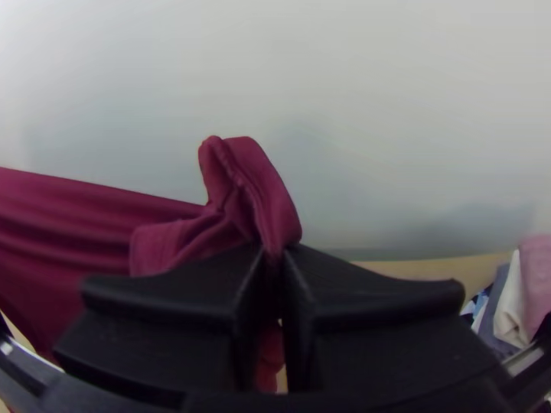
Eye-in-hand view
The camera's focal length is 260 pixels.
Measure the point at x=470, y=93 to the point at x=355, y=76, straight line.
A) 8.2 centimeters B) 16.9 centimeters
B
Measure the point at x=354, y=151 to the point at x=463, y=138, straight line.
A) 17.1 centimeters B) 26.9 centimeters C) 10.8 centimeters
A
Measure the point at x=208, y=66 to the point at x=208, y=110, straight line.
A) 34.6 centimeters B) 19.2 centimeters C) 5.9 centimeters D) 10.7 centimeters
C
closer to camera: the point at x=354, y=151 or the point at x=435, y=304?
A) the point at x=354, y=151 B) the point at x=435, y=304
B
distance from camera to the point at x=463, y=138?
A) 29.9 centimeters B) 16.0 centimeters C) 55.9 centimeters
A
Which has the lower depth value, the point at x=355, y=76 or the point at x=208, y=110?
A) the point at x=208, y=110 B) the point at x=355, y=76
B
